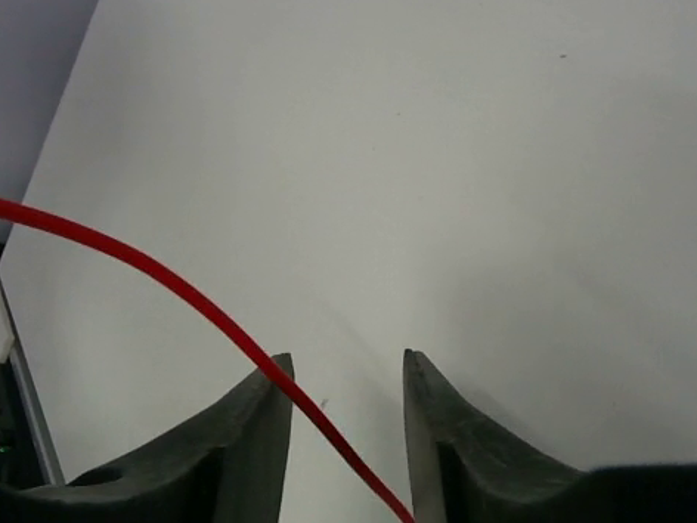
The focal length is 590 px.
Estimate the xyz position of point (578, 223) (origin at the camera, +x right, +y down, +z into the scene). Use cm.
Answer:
(6.5, -1.1, 16.4)

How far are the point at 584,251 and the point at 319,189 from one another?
0.120m

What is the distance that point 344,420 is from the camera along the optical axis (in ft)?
0.693

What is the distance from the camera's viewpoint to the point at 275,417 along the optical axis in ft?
0.402

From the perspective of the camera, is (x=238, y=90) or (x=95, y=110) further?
(x=95, y=110)

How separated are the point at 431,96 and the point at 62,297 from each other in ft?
1.097

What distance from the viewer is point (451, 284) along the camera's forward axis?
191 millimetres

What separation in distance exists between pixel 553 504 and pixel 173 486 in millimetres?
46

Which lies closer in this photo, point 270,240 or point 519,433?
point 519,433

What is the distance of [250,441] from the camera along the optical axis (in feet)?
0.320

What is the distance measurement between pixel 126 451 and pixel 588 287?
0.268 m

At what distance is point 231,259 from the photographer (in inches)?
11.21

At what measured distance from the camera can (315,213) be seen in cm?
24.7

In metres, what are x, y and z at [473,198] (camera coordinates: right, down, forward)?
(0.041, -0.020, 0.192)

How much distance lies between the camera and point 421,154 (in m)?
0.212

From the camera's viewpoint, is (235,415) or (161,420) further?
(161,420)

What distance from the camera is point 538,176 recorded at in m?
0.176
